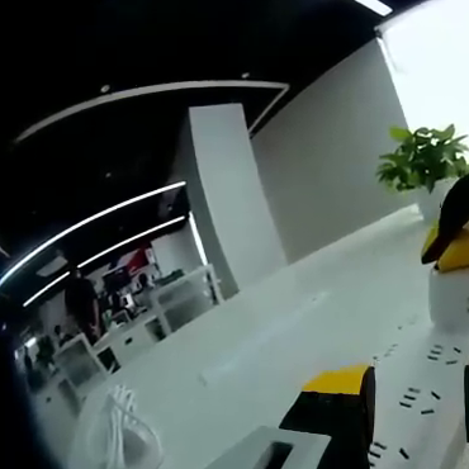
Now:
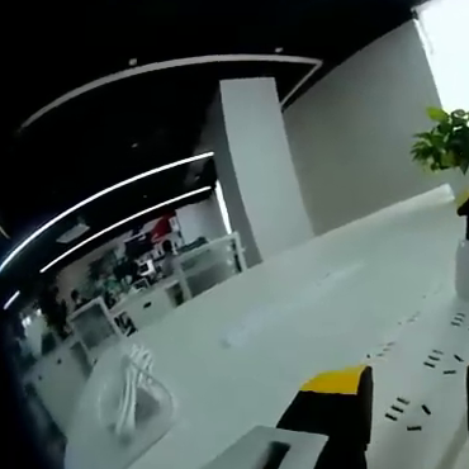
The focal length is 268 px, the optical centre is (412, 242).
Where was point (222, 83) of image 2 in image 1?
[191, 110]
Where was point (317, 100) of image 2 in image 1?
[284, 125]
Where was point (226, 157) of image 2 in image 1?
[197, 186]
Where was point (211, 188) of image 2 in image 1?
[184, 218]
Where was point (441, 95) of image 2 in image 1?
[406, 114]
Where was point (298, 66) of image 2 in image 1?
[265, 91]
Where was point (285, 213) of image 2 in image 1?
[259, 241]
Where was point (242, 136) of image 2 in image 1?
[212, 164]
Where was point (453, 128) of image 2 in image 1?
[417, 147]
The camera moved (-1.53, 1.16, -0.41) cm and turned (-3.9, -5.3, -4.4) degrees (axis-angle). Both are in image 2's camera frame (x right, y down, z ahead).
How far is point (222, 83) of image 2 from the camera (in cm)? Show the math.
Match in image 1: (191, 110)
Lens distortion: too large to triangulate
Depth by eye ~ 205.0 cm
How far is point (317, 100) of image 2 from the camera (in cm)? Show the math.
Match in image 1: (284, 125)
Lens distortion: too large to triangulate
Depth by eye ~ 296.5 cm
